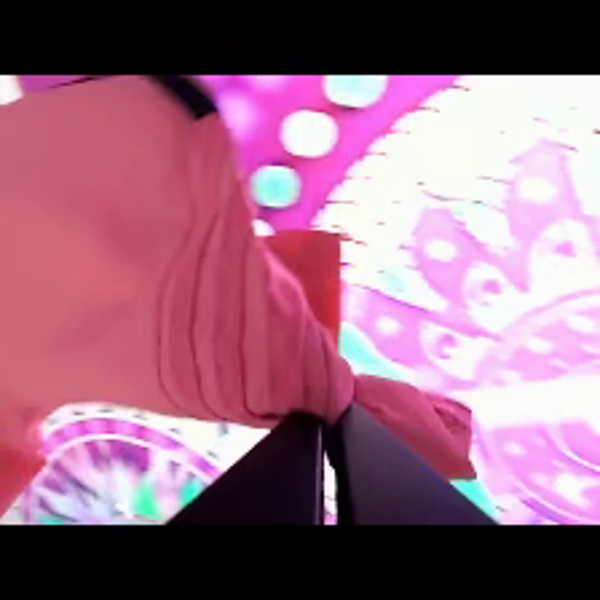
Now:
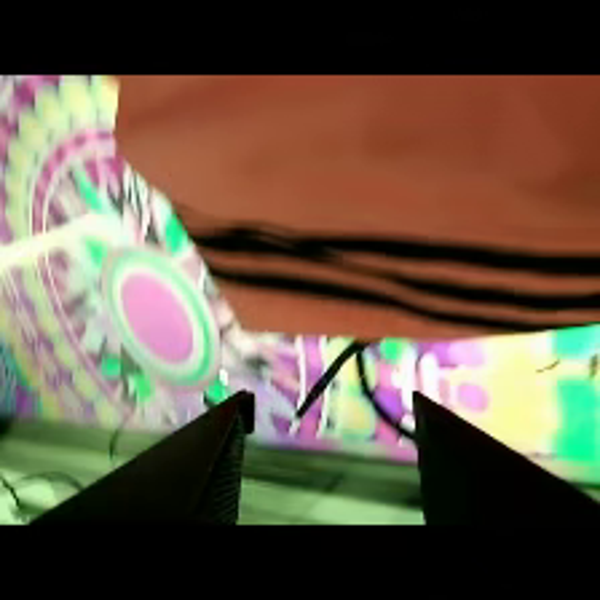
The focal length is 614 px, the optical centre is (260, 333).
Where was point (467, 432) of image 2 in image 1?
on the gripper
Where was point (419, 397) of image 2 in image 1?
on the gripper
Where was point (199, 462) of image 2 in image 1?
on the gripper
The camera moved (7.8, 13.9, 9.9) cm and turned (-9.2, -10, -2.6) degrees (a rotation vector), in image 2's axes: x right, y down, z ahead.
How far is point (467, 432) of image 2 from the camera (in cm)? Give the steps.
Match in image 1: it moves with the camera, so can't triangulate
Depth: about 13.6 cm
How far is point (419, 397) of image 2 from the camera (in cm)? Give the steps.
Match in image 1: it moves with the camera, so can't triangulate
Depth: about 16.1 cm
